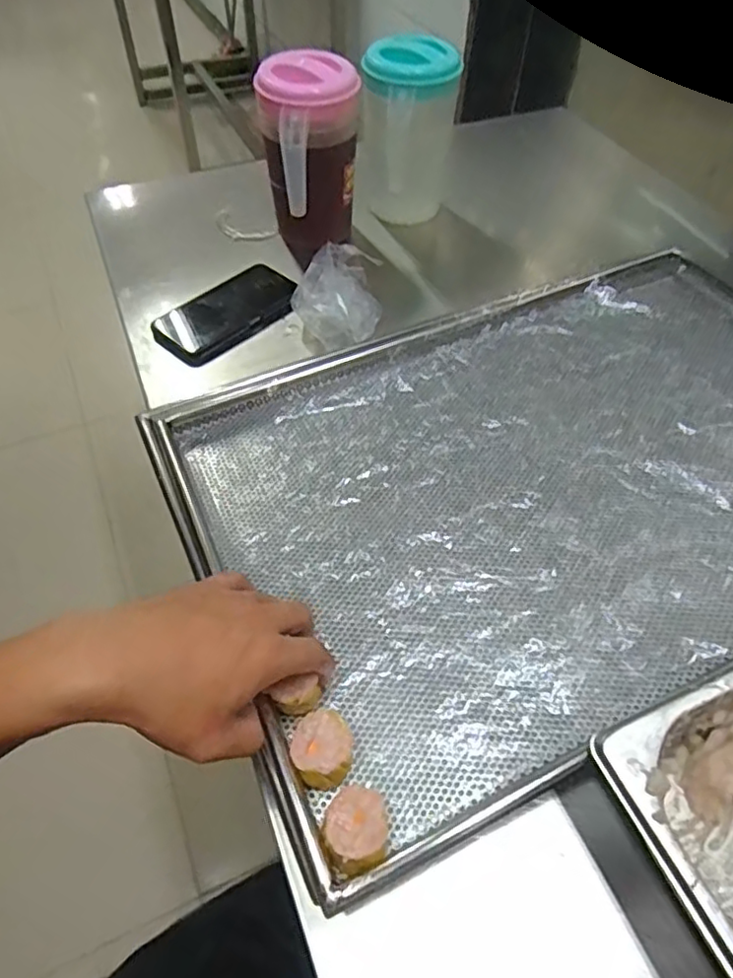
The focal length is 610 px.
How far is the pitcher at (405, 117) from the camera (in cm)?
74.4
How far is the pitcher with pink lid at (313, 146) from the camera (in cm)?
71.4
